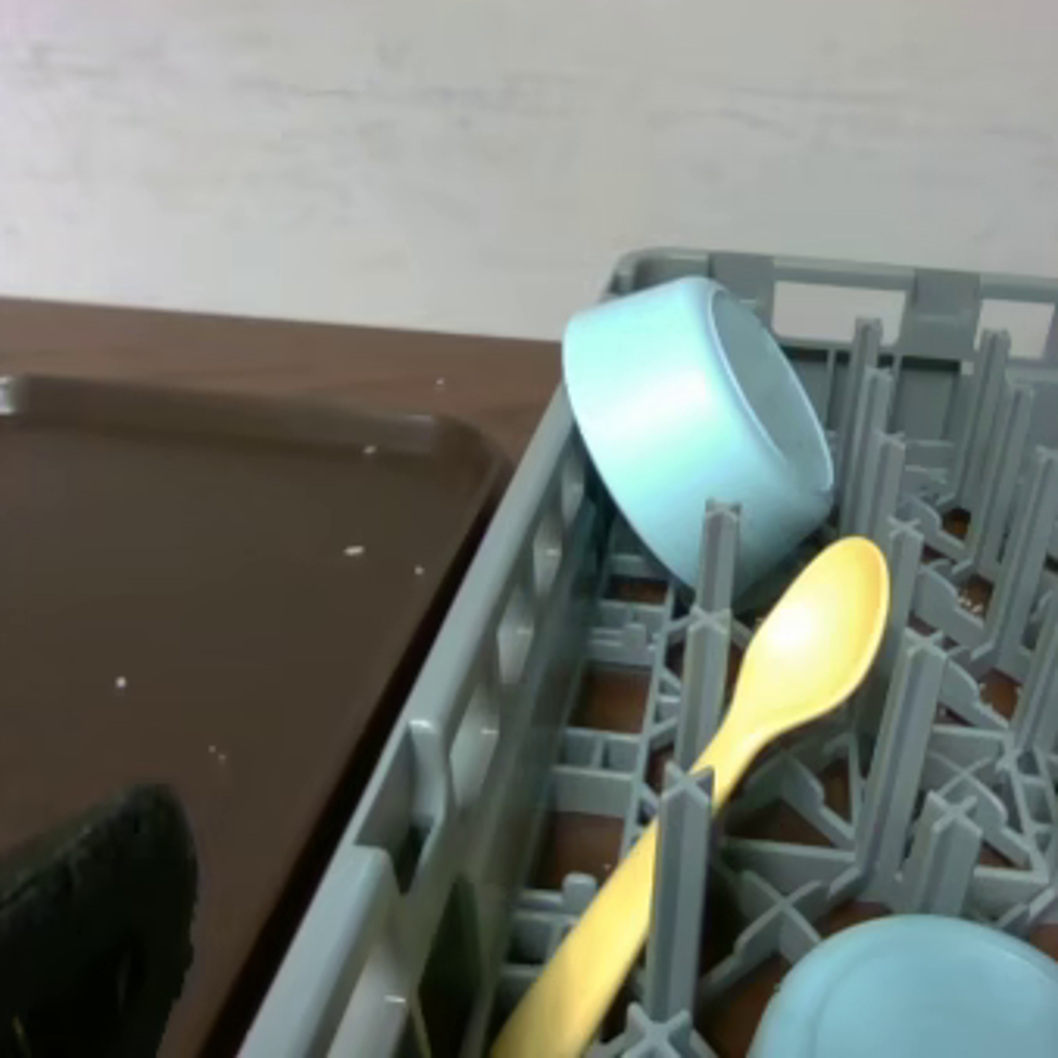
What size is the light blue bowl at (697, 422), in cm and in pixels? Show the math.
Actual size ≈ 10.3 cm
Edges: (629, 298), (773, 564)
Size in the image = √((773 - 629)² + (564 - 298)²) = 302 px
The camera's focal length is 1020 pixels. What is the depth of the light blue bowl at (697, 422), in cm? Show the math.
Distance from the camera = focal length · actual size / size in the image = 1020 · 10.3 / 302 = 34.8 cm
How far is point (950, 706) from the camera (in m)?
0.338
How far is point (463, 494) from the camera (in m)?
0.462
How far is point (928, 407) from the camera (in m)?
0.493
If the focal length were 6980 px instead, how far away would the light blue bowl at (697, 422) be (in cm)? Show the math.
Distance from the camera = focal length · actual size / size in the image = 6980 · 10.3 / 302 = 238.1 cm
